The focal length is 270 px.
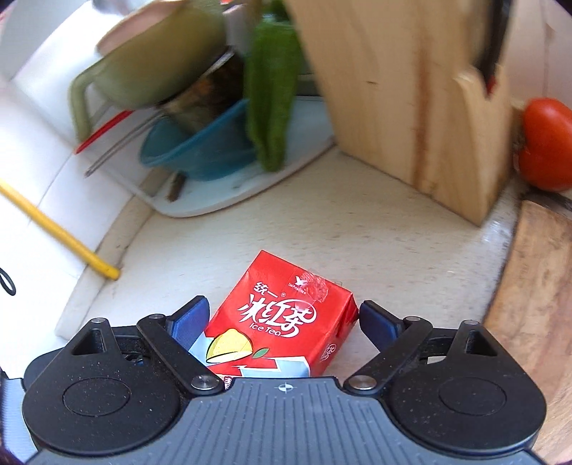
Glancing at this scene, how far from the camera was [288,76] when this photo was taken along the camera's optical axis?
170mm

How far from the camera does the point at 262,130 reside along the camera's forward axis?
0.723 ft

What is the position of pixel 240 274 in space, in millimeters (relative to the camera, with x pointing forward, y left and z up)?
(237, 42, -29)

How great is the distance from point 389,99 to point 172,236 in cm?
29.2

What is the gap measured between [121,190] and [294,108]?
0.939ft

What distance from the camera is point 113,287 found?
0.347 m

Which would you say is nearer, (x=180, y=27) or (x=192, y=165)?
(x=180, y=27)

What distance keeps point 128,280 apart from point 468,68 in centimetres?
42.2

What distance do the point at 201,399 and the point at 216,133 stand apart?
228 mm

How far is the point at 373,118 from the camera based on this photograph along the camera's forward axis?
164 mm

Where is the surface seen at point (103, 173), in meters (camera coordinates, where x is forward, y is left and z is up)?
(0.323, 0.276, 0.104)

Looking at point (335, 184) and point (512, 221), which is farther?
point (335, 184)

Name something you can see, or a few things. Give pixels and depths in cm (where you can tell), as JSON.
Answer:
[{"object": "tomato", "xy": [547, 143]}, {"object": "white tray", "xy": [229, 193], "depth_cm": 28.6}, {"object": "wooden cutting board", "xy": [536, 286]}, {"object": "wooden knife block", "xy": [404, 100], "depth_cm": 12.6}, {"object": "speckled beige countertop", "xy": [375, 233], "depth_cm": 19.4}, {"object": "ice tea carton", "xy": [286, 322], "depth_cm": 12.0}]

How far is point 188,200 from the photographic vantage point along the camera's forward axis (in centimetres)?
32.3

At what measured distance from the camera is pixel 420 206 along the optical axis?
185 millimetres

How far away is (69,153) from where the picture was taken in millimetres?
273

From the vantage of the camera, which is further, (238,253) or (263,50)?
(238,253)

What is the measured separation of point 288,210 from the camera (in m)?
0.248
